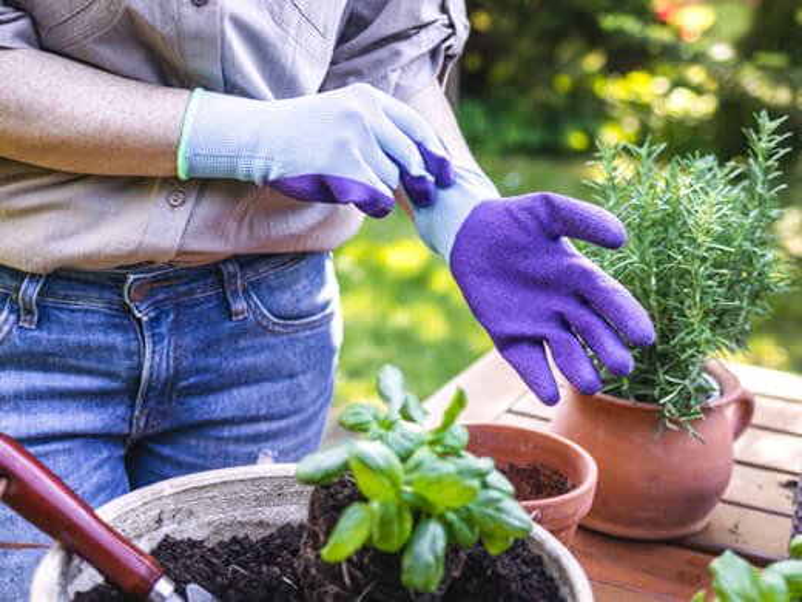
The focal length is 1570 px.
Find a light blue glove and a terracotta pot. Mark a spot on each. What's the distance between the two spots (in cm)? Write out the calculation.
Light blue glove: at (316, 145), depth ≈ 114.4 cm
Terracotta pot: at (654, 463), depth ≈ 127.2 cm
Offset across the image ≈ 36.3 cm
Depth offset = 127.2 - 114.4 = 12.8 cm
Total distance = sqrt(offset across the image^2 + depth offset^2) = sqrt(36.3^2 + 12.8^2) = 38.5 cm
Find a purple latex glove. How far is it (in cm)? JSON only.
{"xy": [539, 280], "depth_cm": 119.9}
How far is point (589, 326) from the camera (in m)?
1.16
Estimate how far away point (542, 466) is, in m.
1.22
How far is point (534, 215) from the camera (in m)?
1.19
